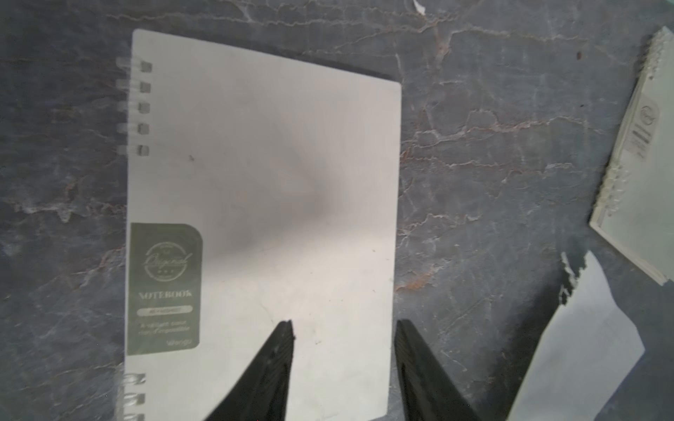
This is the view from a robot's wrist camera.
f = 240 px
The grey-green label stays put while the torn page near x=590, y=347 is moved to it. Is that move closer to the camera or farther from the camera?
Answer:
Closer
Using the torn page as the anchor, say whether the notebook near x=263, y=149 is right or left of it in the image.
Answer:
Left
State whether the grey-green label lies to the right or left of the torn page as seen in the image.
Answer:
Left
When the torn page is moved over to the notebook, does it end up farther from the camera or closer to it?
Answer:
Closer
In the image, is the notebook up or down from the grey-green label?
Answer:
Up
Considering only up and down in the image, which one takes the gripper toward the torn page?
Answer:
Down
